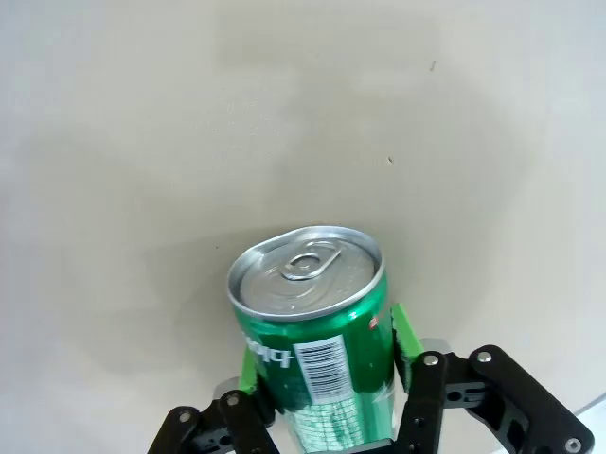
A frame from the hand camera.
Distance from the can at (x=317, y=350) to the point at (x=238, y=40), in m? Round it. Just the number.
0.10
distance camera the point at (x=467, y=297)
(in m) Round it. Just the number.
0.16
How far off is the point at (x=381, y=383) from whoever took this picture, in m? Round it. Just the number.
0.11
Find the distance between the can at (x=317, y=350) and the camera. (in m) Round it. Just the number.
0.09
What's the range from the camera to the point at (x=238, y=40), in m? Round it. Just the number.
0.10
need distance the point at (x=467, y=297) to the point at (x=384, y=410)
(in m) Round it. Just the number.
0.07
